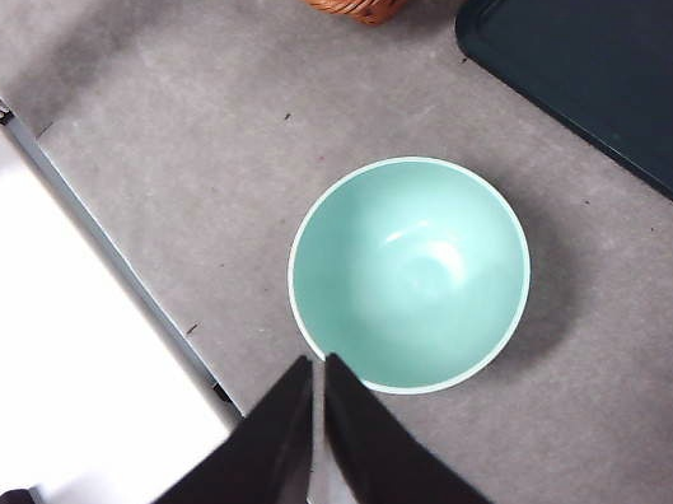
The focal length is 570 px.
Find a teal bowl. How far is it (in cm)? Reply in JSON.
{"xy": [410, 274], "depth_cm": 32.9}
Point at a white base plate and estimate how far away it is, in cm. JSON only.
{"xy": [14, 354], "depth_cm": 41.0}
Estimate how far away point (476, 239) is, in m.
0.31
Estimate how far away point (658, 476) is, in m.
0.27
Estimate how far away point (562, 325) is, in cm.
30.5
